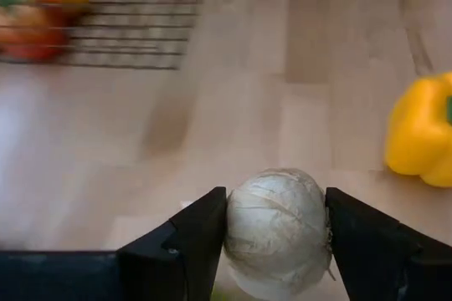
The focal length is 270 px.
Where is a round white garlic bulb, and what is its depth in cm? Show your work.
Location: (278, 252)
Edges: (224, 240), (327, 228)
Size in pixels = √((327 − 224)² + (240 − 228)²) = 104 px
Actual size ≈ 3.6 cm
Depth = focal length × actual size / size in pixels = 270 × 3.6 / 104 = 9.3 cm
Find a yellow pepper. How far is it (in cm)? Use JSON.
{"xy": [451, 135], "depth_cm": 17.2}
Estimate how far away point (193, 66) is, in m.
0.32
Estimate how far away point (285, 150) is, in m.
0.26
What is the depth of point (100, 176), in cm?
25.9
